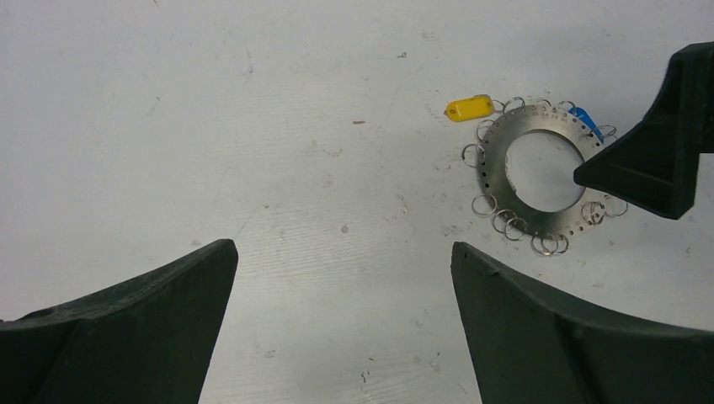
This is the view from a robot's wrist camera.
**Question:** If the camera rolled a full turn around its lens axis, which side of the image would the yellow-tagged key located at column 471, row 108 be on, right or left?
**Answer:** right

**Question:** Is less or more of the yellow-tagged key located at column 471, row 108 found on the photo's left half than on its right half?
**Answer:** less

